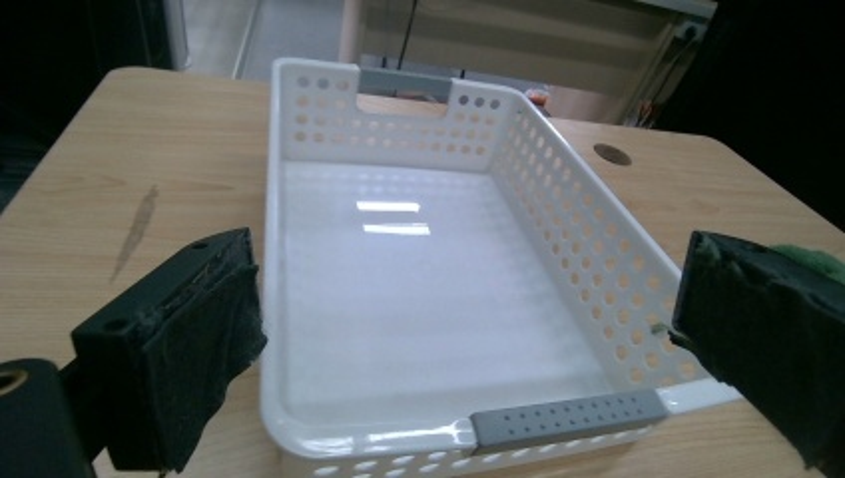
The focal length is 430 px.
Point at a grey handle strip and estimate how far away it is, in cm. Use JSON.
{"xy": [566, 419], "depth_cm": 16.7}
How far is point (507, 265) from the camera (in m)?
0.329
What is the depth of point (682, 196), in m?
0.492
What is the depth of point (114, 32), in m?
1.076
